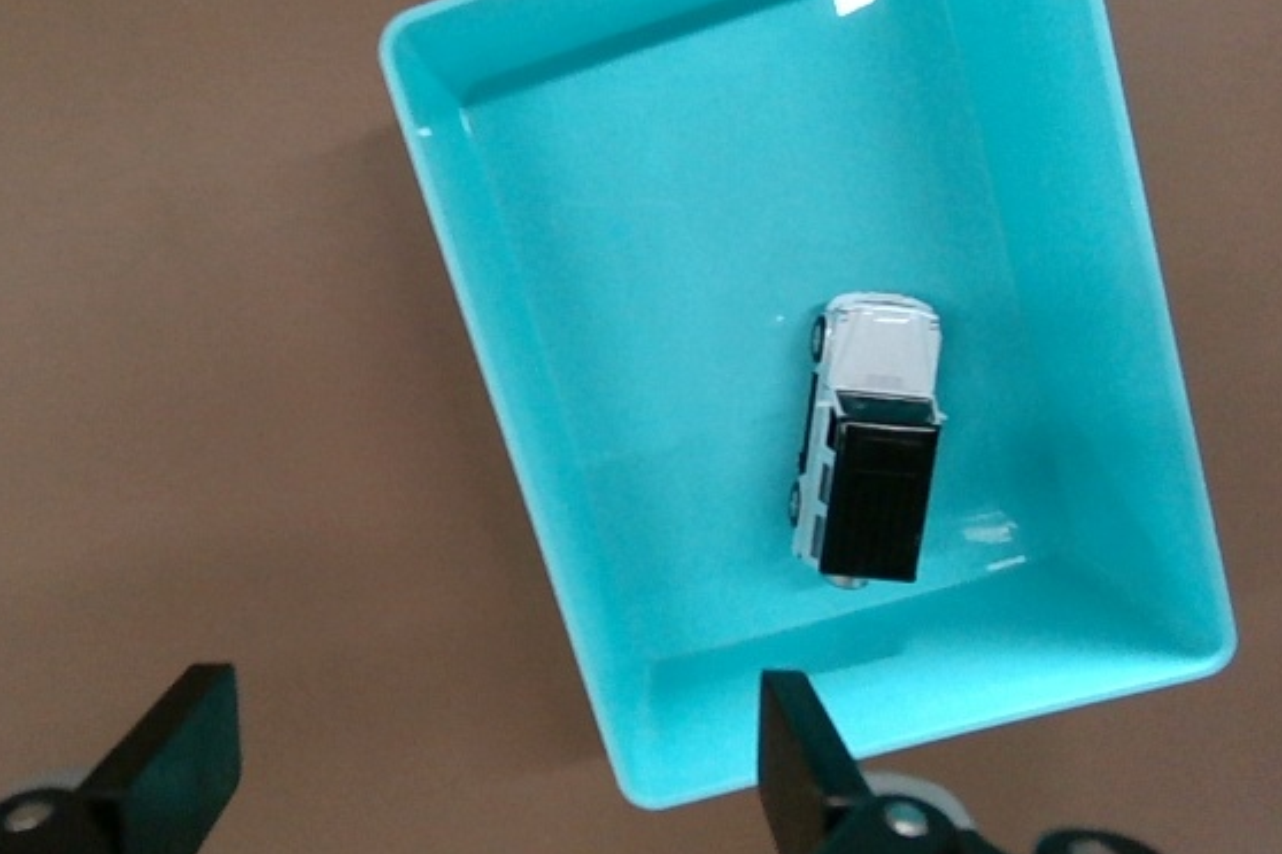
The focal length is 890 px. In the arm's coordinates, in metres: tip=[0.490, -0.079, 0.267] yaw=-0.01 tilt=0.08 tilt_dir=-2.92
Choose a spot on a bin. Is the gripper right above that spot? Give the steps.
Bin: at (518, 435)
Going straight down, the gripper lands at: (580, 413)
Error right in the picture ~ -0.020 m
Error up in the picture ~ 0.009 m (measured in the arm's xy plane; from this camera angle, the point appears below the landing spot)
Picture right, in the arm's axes = (cos(yaw), sin(yaw)) = (cos(-0.01), sin(-0.01)) = (1.000, -0.010)
Picture up, in the arm's axes = (-sin(yaw), cos(yaw)) = (0.010, 1.000)
Move = error right * picture right + error up * picture up = -0.020 * (1.000, -0.010) + 0.009 * (0.010, 1.000) = (-0.020, 0.009) m
Goal = tip + move = (0.490, -0.079) + (-0.020, 0.009) = (0.470, -0.070) m
Length of the move = sqrt((-0.020)**2 + 0.009**2) = 0.022 m
Lined up (within 0.02 m)? 0.022 >= 0.02, so no
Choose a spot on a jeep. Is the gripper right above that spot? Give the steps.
Jeep: at (871, 439)
Going straight down, the gripper lands at: (580, 413)
Error right in the picture ~ 0.125 m
Error up in the picture ~ -0.002 m
Picture right, in the arm's axes = (cos(yaw), sin(yaw)) = (cos(-0.01), sin(-0.01)) = (1.000, -0.010)
Picture up, in the arm's axes = (-sin(yaw), cos(yaw)) = (0.010, 1.000)
Move = error right * picture right + error up * picture up = 0.125 * (1.000, -0.010) + (-0.002) * (0.010, 1.000) = (0.125, -0.003) m
Goal = tip + move = (0.490, -0.079) + (0.125, -0.003) = (0.615, -0.082) m
Length of the move = sqrt(0.125**2 + (-0.003)**2) = 0.125 m
Lined up (within 0.02 m)? 0.125 >= 0.02, so no
